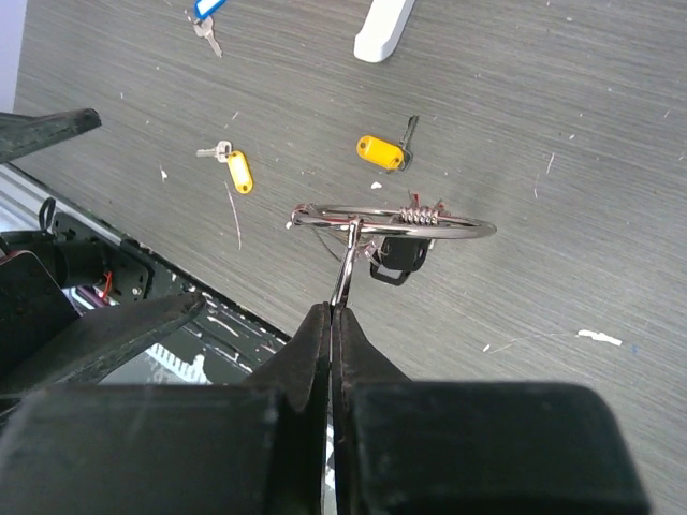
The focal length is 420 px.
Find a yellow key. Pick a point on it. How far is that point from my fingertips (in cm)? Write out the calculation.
Where the fingertips would meet: at (331, 312), depth ≈ 14.9 cm
Yellow key: at (384, 155), depth ≈ 39.8 cm
Forward = object depth - fingertip depth = 39.8 - 14.9 = 24.9 cm
Right of the fingertips ≈ 4.7 cm
Down from the fingertips ≈ -11.9 cm
Distance = √(forward² + right² + down²) = √(24.9² + 4.7² + (-11.9)²) = 28.0 cm
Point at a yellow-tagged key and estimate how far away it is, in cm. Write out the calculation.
Pixel: (237, 163)
Opposite edges: (233, 151), (247, 193)
Size in the image = √((247 - 233)² + (193 - 151)²) = 44 px
Physical size ≈ 4.9 cm
Depth = focal length × physical size / size in the image = 420 × 4.9 / 44 = 46.8 cm
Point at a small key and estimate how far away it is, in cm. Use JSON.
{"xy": [204, 27], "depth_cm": 46.9}
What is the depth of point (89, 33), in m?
0.55
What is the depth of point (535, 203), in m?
0.36
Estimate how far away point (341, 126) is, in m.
0.42
